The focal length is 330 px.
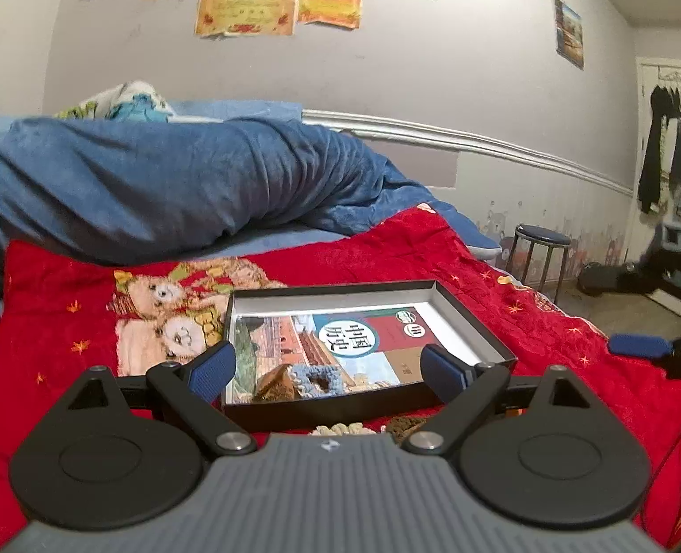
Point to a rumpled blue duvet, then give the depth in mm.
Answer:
(181, 184), 561 mm

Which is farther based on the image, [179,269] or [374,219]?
[374,219]

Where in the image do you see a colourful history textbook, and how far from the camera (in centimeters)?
[357, 339], 42.3 centimeters

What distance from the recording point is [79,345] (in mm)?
316

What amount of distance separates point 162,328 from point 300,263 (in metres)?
0.311

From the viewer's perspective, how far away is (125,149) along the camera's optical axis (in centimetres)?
49.3

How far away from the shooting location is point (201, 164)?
575mm

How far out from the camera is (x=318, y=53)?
1.061m

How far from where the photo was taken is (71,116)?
75.5cm

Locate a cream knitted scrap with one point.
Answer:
(341, 428)

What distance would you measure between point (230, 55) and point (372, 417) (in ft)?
4.106

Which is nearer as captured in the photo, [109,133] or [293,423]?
[293,423]

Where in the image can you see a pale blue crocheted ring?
(314, 379)

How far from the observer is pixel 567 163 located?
1593mm

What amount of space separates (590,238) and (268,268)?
237.8cm

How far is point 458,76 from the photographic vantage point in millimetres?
1234

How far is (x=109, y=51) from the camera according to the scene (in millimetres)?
805

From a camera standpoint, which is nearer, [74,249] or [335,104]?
[74,249]

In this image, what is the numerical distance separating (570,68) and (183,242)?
2.264m

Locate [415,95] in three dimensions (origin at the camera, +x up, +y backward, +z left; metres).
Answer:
(0.767, -1.225, -0.326)

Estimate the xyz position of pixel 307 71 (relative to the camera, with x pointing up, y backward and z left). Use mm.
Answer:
(782, -1083, 120)
